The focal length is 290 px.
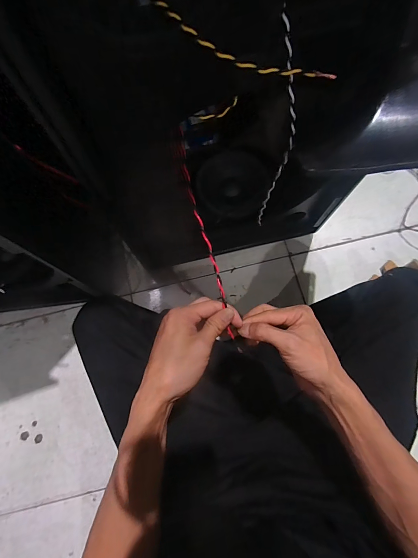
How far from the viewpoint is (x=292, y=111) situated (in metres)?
0.291

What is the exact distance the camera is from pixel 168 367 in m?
0.275

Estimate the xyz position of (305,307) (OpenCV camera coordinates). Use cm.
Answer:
(11.2, 3.3, 34.0)

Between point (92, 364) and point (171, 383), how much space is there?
256mm

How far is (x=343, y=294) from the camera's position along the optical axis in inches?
20.66

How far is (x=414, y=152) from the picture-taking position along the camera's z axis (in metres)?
0.249

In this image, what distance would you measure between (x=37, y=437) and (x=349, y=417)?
0.641m

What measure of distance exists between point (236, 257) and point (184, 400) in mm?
366

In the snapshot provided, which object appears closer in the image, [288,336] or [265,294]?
[288,336]

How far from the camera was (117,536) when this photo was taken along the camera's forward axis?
0.276 meters

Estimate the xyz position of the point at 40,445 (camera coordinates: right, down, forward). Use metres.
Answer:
(-0.365, 0.362, 0.611)

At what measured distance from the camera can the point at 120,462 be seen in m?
0.279

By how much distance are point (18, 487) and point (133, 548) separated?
1.568 feet

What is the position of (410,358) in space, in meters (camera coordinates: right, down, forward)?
(0.335, 0.132, 0.486)

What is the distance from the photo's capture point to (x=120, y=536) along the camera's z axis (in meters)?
0.276

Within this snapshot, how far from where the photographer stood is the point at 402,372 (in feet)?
1.574

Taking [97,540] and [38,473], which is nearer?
[97,540]

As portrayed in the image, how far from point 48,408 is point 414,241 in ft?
3.093

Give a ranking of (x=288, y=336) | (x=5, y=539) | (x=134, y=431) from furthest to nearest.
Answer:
(x=5, y=539), (x=288, y=336), (x=134, y=431)

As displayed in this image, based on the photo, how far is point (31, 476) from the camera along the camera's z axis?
59.5 centimetres

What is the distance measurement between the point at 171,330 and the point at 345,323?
36.1 centimetres

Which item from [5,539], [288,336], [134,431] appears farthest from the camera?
[5,539]

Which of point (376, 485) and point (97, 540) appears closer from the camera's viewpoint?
point (97, 540)
